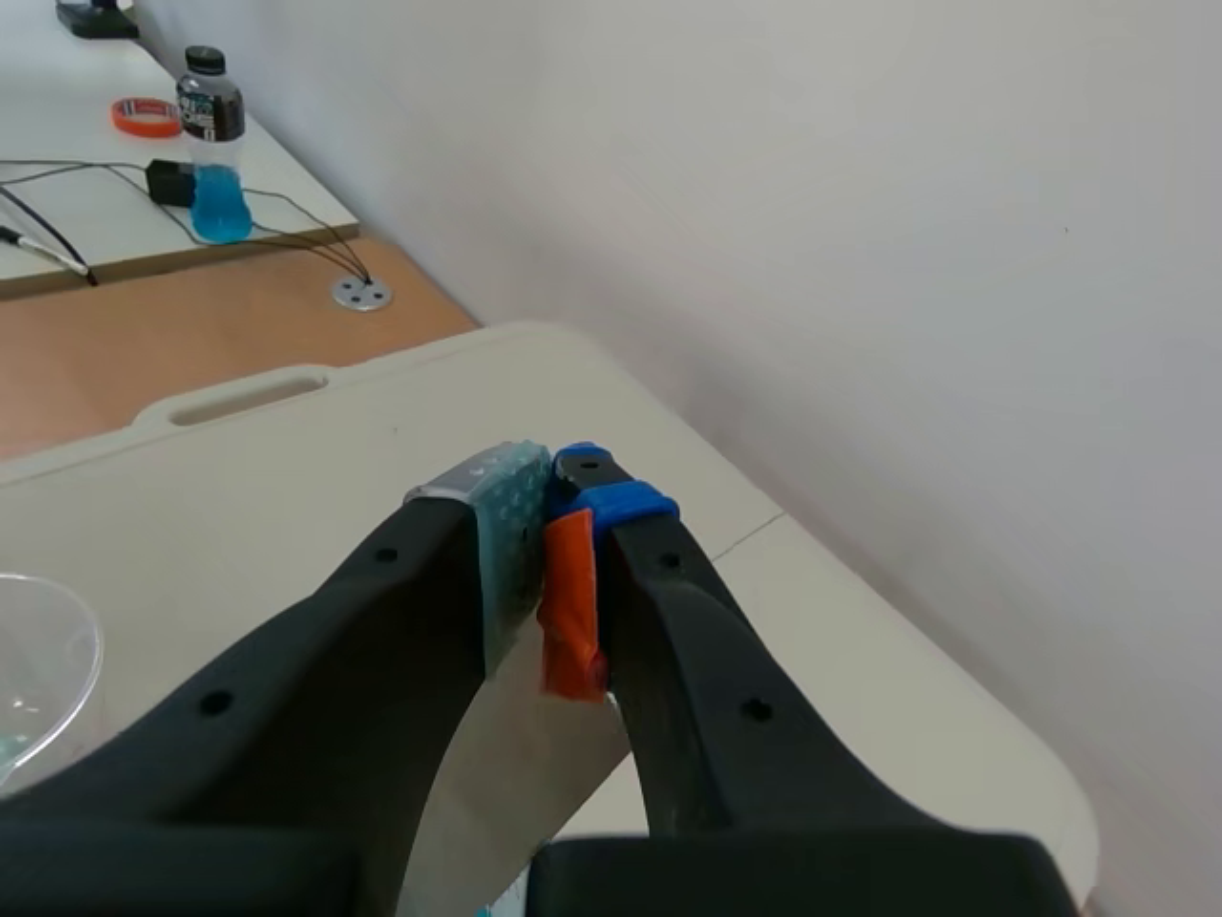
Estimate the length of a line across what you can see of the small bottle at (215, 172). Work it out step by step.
Physical size ≈ 22.3 cm
Edge pixels: (207, 47), (220, 242)
Size in the image = √((220 − 207)² + (242 − 47)²) = 195 px
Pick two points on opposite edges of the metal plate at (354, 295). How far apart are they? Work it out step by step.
Physical size ≈ 7.2 cm
Edge pixels: (333, 293), (392, 293)
Size in the image = 392 − 333 = 59 px
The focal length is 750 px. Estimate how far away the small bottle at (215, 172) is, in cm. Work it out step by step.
Depth = focal length × physical size / size in the image = 750 × 22.3 / 195 = 85.8 cm
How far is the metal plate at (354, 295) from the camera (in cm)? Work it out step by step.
Depth = focal length × physical size / size in the image = 750 × 7.2 / 59 = 91.5 cm
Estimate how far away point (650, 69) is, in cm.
65.3
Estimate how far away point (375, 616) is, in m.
0.080
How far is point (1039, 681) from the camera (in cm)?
60.0
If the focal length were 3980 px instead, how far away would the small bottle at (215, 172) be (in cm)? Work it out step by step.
Depth = focal length × physical size / size in the image = 3980 × 22.3 / 195 = 455.1 cm
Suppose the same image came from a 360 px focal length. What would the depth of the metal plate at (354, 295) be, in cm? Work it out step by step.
Depth = focal length × physical size / size in the image = 360 × 7.2 / 59 = 43.9 cm
